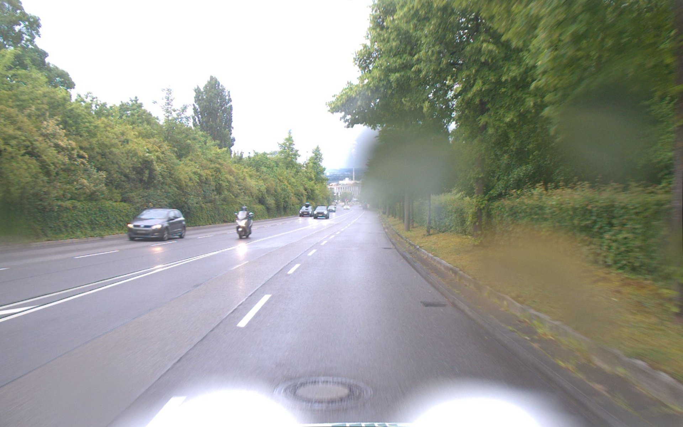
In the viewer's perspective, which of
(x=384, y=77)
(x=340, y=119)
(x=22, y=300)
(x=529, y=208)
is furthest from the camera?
(x=340, y=119)

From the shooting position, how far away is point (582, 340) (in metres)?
5.72

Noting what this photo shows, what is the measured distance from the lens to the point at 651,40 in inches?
251

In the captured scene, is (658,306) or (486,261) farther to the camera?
(486,261)

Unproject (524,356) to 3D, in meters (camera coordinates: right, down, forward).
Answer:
(1.90, 1.48, 6.13)

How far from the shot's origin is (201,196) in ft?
141

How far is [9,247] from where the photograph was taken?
19.3m

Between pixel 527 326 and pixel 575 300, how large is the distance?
71 centimetres

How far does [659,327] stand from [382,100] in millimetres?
10789

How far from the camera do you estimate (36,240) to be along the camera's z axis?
69.4ft

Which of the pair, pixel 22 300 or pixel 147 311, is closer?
pixel 147 311

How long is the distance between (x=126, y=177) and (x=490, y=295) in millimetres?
27344

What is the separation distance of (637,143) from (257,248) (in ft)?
45.9

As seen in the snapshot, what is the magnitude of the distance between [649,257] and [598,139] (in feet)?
33.9

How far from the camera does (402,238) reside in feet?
89.6

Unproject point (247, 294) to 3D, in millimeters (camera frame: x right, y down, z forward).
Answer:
(-1816, 1468, 10418)

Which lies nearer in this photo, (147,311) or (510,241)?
(147,311)

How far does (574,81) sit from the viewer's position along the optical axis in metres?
6.80

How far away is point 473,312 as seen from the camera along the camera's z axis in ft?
27.6

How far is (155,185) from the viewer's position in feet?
112

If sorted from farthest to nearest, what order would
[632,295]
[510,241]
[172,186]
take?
[172,186] > [510,241] > [632,295]

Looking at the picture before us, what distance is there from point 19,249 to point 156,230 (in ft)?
22.5

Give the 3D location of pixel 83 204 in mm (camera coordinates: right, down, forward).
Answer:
(-11660, -218, 25397)
